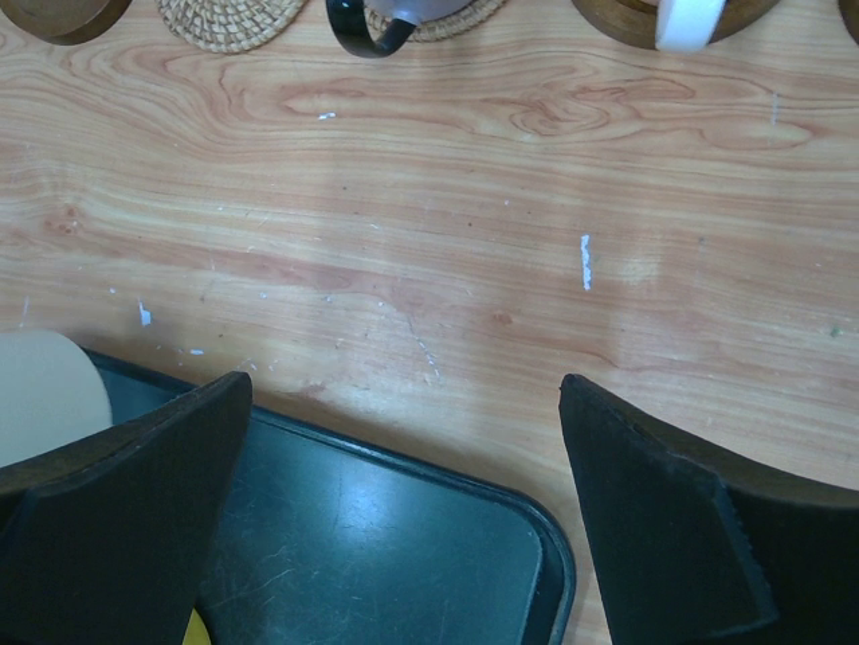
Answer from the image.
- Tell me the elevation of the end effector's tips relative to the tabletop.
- 11.6 cm
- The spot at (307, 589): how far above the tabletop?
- 0.0 cm
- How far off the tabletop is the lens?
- 25.9 cm
